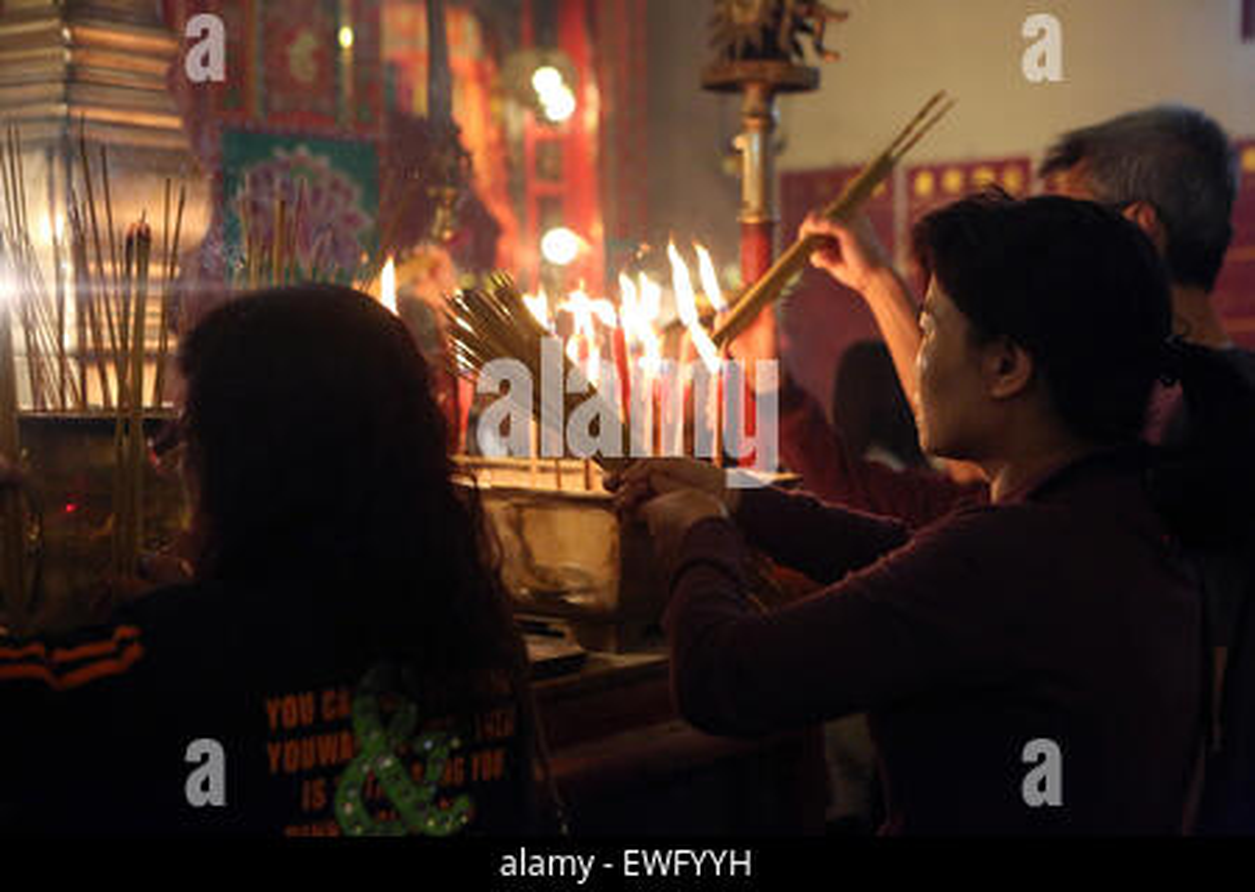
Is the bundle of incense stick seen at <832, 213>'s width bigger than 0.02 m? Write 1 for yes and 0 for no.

1

